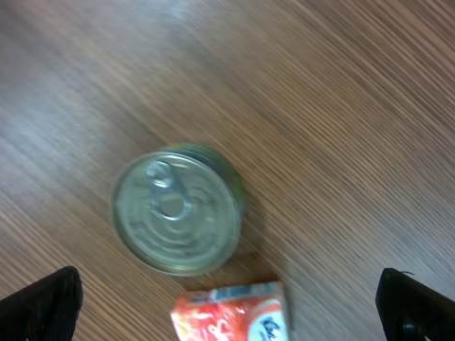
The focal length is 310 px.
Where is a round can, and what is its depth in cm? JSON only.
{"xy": [178, 195], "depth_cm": 17.4}
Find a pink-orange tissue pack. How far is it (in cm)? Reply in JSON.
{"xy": [235, 313], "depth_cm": 18.8}
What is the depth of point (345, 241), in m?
0.195
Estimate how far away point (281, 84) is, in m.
0.175
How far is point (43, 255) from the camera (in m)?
0.242
